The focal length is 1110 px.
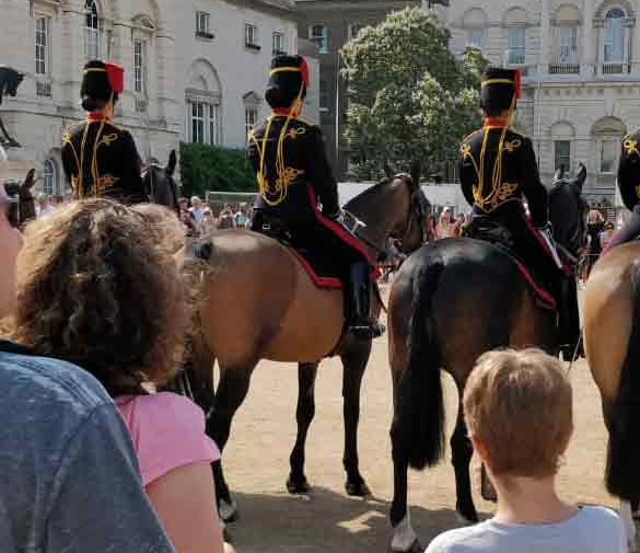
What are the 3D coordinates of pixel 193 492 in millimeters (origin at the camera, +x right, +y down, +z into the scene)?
(-242, 410, 2125)

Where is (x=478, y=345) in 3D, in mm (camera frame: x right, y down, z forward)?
(914, 397, 6394)

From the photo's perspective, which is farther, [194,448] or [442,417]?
[442,417]

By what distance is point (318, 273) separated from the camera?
7219 mm

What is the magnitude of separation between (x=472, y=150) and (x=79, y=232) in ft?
16.9

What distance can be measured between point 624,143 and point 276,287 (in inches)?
94.4

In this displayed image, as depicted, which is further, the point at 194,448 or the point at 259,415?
the point at 259,415

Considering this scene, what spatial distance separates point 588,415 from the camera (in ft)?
35.4

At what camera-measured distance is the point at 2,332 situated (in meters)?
2.29

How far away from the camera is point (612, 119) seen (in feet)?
187

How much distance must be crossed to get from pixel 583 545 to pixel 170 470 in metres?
0.98

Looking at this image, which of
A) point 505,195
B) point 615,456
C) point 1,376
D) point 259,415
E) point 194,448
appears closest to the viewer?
point 1,376

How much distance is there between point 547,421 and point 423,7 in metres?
61.4

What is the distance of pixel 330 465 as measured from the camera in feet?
28.3

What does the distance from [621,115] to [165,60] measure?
1004 inches

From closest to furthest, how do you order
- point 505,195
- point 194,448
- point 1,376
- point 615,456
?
point 1,376 < point 194,448 < point 615,456 < point 505,195

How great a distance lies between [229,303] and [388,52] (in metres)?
43.9

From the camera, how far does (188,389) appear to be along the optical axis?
257 inches

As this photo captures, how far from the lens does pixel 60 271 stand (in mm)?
2228

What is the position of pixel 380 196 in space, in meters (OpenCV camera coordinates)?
(0.45, -0.59, 8.27)

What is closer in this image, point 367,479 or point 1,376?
point 1,376

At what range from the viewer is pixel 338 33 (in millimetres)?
67154

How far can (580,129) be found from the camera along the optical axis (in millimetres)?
57120
